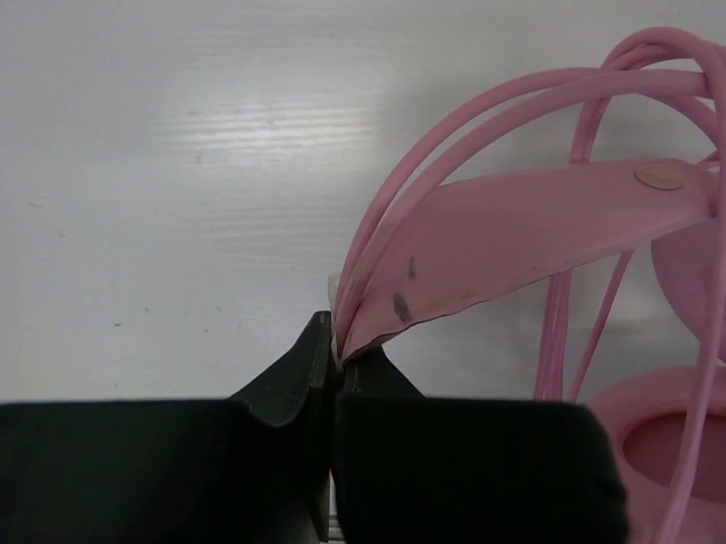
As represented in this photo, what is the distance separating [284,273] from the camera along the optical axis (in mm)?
288

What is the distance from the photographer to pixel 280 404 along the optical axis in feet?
0.256

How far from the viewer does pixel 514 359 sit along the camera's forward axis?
11.60 inches

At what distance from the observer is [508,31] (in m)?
0.237

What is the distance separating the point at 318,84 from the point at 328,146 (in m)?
0.035

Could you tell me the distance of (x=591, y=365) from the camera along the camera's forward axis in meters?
0.291

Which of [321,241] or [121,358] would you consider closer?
[321,241]

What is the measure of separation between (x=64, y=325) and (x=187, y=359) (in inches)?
3.57

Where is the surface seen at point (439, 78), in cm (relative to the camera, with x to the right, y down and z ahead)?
(4.2, -11.0, 24.6)

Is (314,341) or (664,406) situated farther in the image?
(664,406)

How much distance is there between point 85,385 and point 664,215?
1.200ft

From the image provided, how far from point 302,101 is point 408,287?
0.613ft

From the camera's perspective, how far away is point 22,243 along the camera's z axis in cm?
29.4

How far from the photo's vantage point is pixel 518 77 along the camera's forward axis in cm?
23.7

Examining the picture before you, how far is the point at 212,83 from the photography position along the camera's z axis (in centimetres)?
25.5

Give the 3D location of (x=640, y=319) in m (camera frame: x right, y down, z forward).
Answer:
(0.176, 0.027, 0.280)

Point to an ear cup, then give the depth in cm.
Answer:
(664, 448), 19.1 cm

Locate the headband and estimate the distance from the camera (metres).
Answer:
[499,243], 0.108 metres

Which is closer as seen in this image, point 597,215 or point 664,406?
point 597,215
